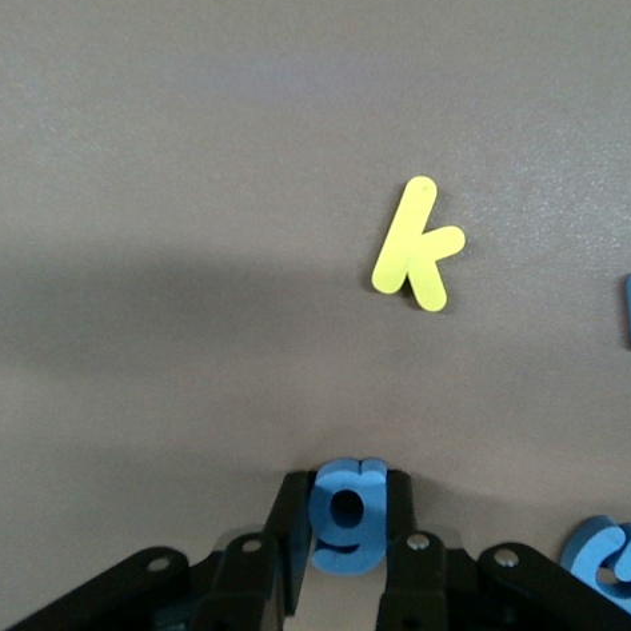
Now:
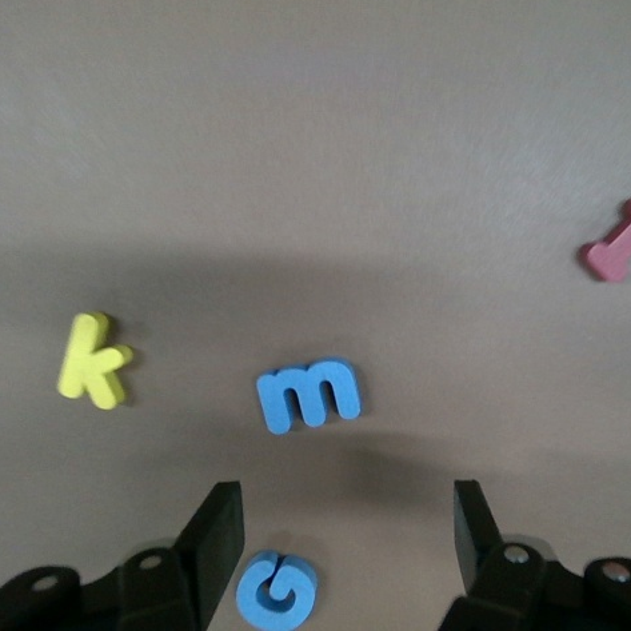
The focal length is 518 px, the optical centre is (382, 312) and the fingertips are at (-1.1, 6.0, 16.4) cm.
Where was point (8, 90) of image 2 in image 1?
out of view
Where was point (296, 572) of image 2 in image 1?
out of view
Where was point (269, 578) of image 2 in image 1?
[617, 551]
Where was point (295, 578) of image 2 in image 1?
out of view
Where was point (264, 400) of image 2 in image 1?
out of view
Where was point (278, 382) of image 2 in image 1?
out of view
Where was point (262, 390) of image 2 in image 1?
out of view
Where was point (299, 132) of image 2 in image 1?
out of view
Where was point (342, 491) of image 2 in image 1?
out of view
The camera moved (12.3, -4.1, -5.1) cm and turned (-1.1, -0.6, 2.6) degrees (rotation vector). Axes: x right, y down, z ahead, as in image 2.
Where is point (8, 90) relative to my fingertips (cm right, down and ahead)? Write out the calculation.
Same point in image 1: out of view, so can't triangulate
Depth ≈ 18.9 cm
Right of the camera ≈ -13.8 cm
Down from the camera ≈ -8.2 cm
Offset = (right, down, depth) - fingertips = (-13.8, -8.2, 18.9) - (-1.1, 6.0, 16.4) = (-12.7, -14.2, 2.5) cm
Between the fingers? no
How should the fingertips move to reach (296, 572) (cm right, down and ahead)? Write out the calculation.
Same point in image 1: out of view, so can't triangulate
Depth ≈ 20.7 cm
Right of the camera = (x - centre x) * depth / focal length = (296 - 382) * 20.7 / 518 = -3.4 cm
Down from the camera = (y - centre y) * depth / focal length = (572 - 312) * 20.7 / 518 = 10.4 cm
Offset = (right, down, depth) - fingertips = (-3.4, 10.4, 20.7) - (-1.1, 6.0, 16.4) = (-2.3, 4.4, 4.3) cm
Between the fingers? no
